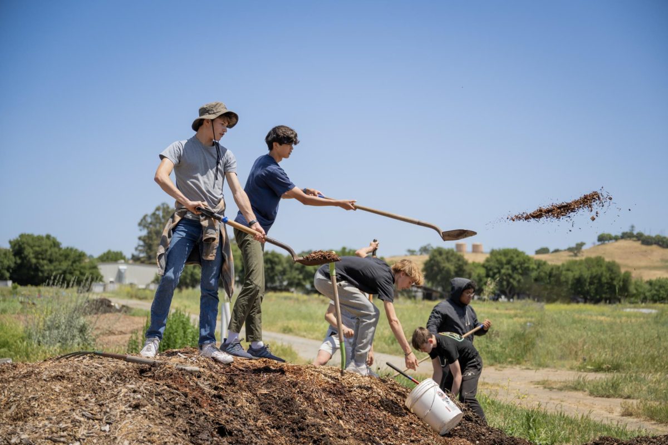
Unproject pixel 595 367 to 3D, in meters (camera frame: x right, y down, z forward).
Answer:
(5.17, 2.87, 12.38)

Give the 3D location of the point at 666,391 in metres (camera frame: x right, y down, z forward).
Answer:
(4.79, 2.44, 9.04)

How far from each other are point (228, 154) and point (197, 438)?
2.68 metres

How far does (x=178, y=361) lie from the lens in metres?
4.80

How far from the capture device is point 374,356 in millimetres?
13086

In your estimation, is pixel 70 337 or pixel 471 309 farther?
pixel 70 337

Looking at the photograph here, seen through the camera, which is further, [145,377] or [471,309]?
[471,309]

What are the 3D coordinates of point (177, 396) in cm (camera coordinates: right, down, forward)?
(-102, 113, 407)

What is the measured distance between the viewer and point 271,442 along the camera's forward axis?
3.91 m

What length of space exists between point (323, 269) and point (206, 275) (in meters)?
1.50

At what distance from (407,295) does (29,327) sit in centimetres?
4834

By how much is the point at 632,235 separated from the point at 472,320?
520 cm

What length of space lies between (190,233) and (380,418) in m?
2.13

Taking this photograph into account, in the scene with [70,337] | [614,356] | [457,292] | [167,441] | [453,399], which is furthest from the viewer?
[614,356]

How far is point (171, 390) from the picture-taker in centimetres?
410

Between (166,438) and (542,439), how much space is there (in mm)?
4010

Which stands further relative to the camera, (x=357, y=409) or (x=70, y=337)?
(x=70, y=337)

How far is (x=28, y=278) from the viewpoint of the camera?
52.4 m

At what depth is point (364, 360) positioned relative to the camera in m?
6.09

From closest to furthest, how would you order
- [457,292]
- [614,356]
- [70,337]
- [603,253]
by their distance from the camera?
[457,292] < [70,337] < [614,356] < [603,253]

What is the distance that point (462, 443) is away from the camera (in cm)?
482

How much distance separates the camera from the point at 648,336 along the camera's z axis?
13547mm

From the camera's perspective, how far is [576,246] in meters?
11.3
